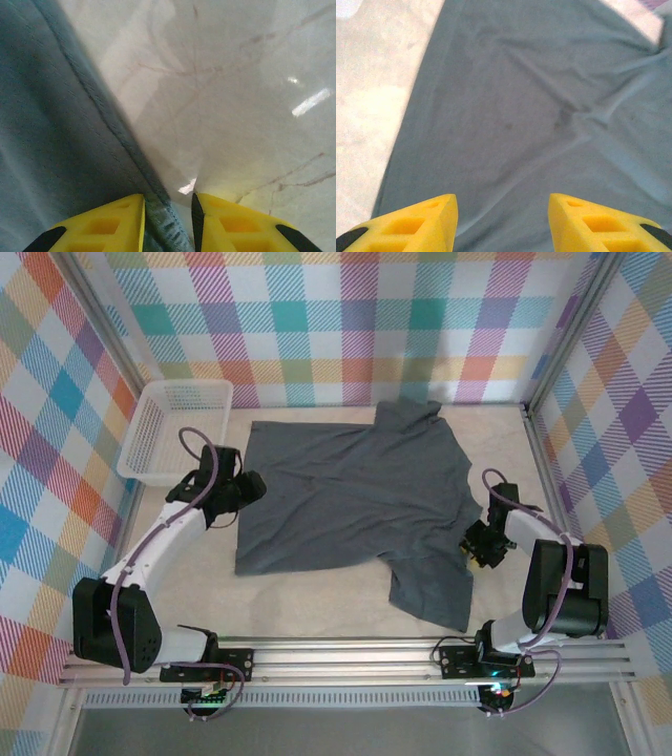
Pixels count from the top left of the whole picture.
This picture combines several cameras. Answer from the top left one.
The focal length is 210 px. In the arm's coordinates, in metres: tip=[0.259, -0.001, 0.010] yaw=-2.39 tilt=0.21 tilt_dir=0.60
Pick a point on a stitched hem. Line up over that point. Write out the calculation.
Stitched hem: at (102, 115)
Where the gripper would land: (168, 204)
Gap right in the image: about -0.024 m
Gap up in the image: about 0.042 m
Image right, in the arm's axes = (cos(yaw), sin(yaw)) = (cos(-2.39), sin(-2.39)) = (-0.731, -0.683)
Image up, in the arm's axes = (-sin(yaw), cos(yaw)) = (0.683, -0.731)
Move = gap right * image right + gap up * image up = -0.024 * (-0.731, -0.683) + 0.042 * (0.683, -0.731) = (0.046, -0.014) m
New position = tip + move = (0.259, -0.001) + (0.046, -0.014) = (0.305, -0.015) m
Distance to move = sqrt(0.046^2 + (-0.014)^2) = 0.048 m
Already lined up (within 0.02 m)? 0.048 >= 0.02, so no
